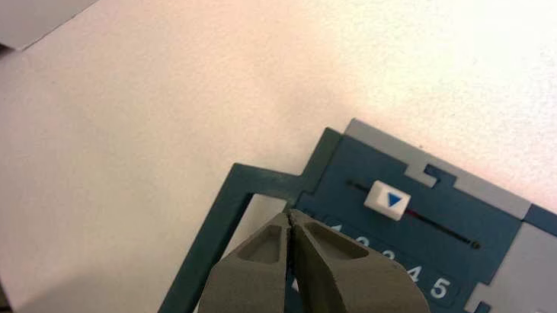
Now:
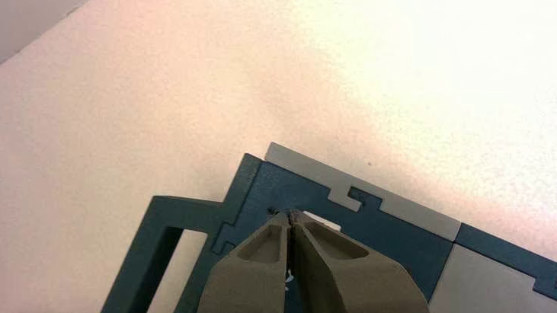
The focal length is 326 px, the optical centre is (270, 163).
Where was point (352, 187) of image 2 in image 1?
[428, 165]
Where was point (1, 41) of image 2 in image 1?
[59, 5]
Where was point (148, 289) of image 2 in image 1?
[220, 251]
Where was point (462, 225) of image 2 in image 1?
[532, 206]
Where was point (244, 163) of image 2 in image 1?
[326, 136]
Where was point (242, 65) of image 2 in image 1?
[300, 43]
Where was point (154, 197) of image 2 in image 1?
[234, 165]
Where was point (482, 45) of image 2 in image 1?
[541, 36]
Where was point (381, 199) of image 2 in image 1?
[455, 178]
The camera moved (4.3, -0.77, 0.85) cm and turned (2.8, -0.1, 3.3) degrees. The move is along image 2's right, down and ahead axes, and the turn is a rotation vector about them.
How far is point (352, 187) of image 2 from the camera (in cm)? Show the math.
In image 1: (428, 165)
Lens distortion: small
Corrected for the turn = (428, 165) rotated by (-2.8, 0.1, -3.3) degrees = (429, 172)
Disparity in x = 429 - 352 = 77 px
Pixels from centre = 429 - 270 = 159 px
Depth = (focal length * move right - pixels from centre * move ahead) / disparity = (326 * 4.3 - 159 * 0.85) / 77 = (1401.8 - 135.15) / 77 = 1266.65 / 77 = 16.5 cm
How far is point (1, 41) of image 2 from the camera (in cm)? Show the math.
In image 1: (59, 5)
Lens distortion: small
Corrected for the turn = (59, 5) rotated by (-2.8, 0.1, -3.3) degrees = (56, 36)
Disparity in x = 56 - 1 = 55 px
Pixels from centre = 56 - 270 = -214 px
Depth = (focal length * move right - pixels from centre * move ahead) / disparity = (326 * 4.3 - (-214) * 0.85) / 55 = (1401.8 - (-181.9)) / 55 = 1583.7 / 55 = 28.8 cm
